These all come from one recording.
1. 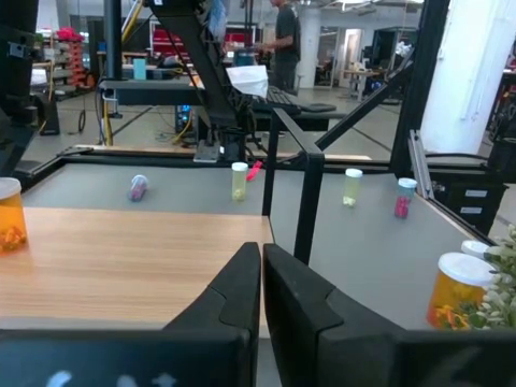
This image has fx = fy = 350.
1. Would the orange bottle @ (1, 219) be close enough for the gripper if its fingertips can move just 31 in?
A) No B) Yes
B
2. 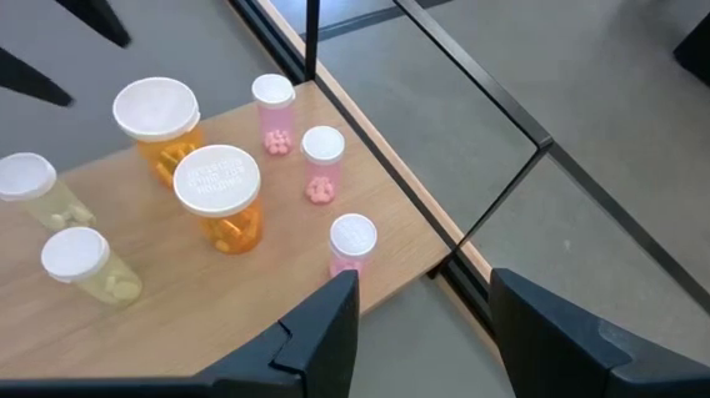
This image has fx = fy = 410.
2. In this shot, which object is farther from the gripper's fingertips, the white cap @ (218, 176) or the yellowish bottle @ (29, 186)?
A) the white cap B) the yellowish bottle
B
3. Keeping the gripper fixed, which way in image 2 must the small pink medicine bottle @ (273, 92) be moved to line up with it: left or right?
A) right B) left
A
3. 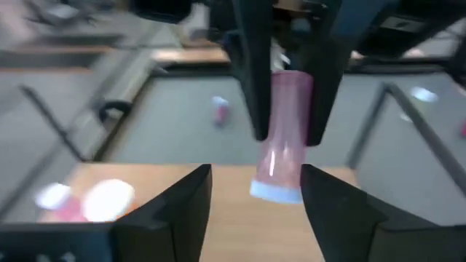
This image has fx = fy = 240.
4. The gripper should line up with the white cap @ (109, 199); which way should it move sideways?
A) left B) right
A
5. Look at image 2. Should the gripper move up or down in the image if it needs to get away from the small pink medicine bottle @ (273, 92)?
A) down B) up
A
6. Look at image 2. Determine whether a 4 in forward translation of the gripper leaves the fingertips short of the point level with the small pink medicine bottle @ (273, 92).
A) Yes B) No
A
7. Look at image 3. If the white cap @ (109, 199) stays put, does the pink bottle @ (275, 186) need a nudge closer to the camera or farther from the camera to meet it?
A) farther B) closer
A
